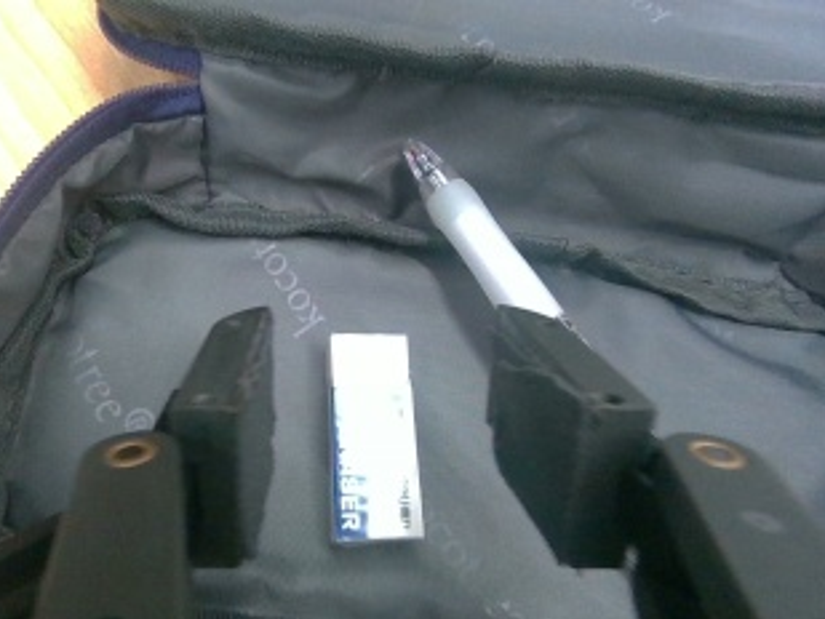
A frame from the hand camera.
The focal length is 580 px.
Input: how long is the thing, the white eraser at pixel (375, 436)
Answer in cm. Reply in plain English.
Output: In real life, the white eraser at pixel (375, 436) is about 4.2 centimeters long.
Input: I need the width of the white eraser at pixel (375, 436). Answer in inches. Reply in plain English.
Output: The span of the white eraser at pixel (375, 436) from edge to edge is 0.7 inches.
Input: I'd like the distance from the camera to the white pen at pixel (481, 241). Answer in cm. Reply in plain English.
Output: The z-distance from the camera to the white pen at pixel (481, 241) is 12.9 centimeters.
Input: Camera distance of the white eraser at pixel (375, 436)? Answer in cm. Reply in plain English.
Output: From the viewpoint of this photo, the white eraser at pixel (375, 436) is 11.8 centimeters away.
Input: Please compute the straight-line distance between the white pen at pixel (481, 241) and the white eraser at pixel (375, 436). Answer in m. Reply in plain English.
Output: The white pen at pixel (481, 241) and the white eraser at pixel (375, 436) are 0.049 meters apart.
